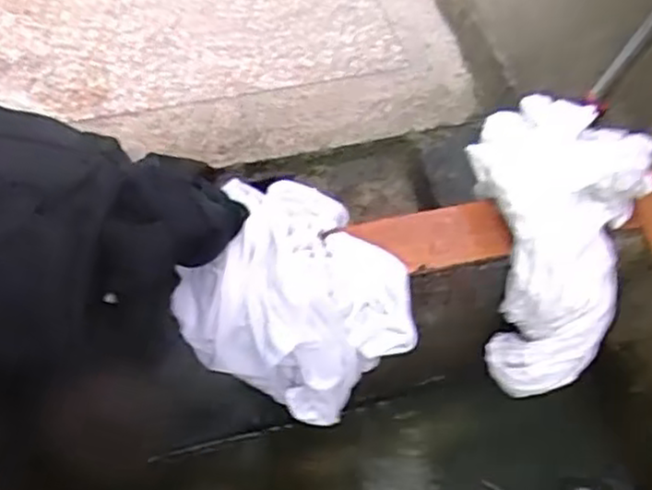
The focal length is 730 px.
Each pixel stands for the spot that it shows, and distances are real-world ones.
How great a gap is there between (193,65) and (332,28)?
311 mm

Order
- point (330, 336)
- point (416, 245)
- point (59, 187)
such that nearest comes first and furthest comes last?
point (59, 187)
point (330, 336)
point (416, 245)

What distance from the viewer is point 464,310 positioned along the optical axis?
633mm

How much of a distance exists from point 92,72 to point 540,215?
1188 mm

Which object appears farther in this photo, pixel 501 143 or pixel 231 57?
pixel 231 57

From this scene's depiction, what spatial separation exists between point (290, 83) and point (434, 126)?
310 mm

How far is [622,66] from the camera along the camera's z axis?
83.2cm

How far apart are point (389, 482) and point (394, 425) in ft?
0.222

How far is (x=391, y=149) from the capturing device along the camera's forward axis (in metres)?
1.452

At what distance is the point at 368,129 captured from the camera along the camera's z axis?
1.480 m

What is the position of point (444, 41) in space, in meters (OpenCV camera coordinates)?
(0.262, -0.448, 1.597)

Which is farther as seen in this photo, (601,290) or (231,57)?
(231,57)

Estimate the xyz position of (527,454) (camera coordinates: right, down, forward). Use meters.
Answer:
(0.201, 0.209, 0.730)

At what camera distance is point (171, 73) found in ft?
4.864

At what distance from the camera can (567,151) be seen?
58.4 cm

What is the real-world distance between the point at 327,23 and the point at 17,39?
65.4cm

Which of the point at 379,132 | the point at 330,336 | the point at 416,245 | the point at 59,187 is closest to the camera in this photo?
the point at 59,187

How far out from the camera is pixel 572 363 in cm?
59.0

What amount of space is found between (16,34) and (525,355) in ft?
4.470

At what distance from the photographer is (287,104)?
1.468 metres

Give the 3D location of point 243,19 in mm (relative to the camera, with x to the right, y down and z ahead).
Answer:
(-179, -487, 1576)

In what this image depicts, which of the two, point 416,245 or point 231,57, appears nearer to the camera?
point 416,245

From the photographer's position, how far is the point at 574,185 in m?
0.562
